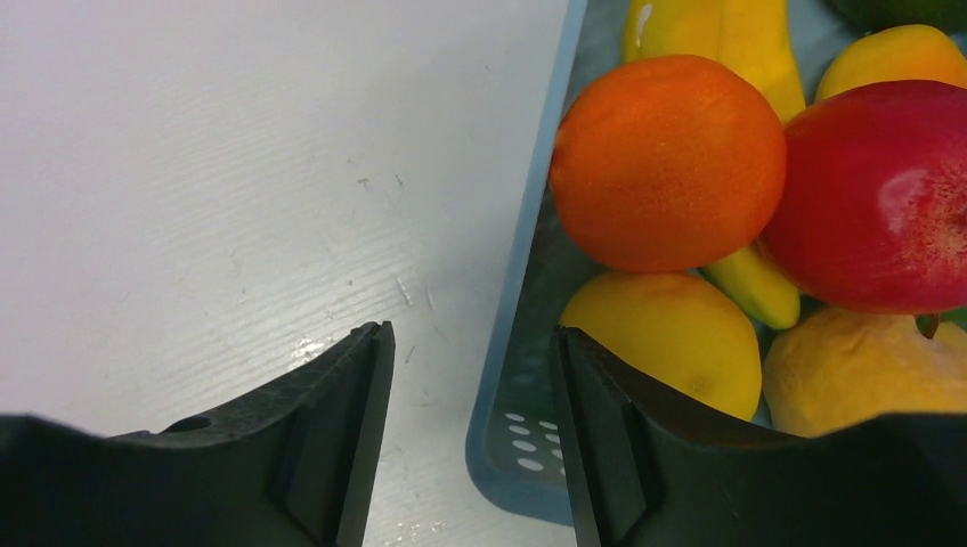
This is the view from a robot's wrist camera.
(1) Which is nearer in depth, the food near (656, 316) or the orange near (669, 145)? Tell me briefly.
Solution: The nearer one is the orange.
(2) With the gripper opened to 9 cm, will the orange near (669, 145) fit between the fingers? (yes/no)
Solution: yes
